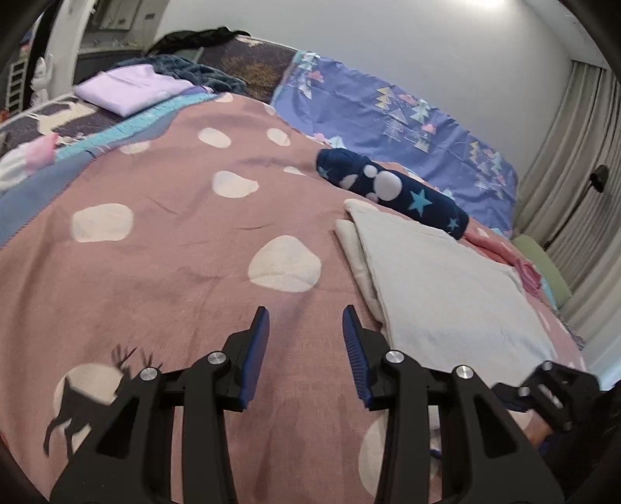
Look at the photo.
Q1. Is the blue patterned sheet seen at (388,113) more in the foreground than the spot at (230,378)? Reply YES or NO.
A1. NO

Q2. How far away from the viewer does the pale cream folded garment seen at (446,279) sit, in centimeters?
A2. 25.3cm

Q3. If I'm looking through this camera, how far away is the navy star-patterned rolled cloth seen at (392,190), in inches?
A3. 18.7in

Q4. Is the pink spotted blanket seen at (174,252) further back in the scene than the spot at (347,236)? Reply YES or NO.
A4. NO

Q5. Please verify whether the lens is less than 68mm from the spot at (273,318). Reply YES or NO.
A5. NO

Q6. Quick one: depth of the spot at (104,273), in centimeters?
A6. 13.0cm

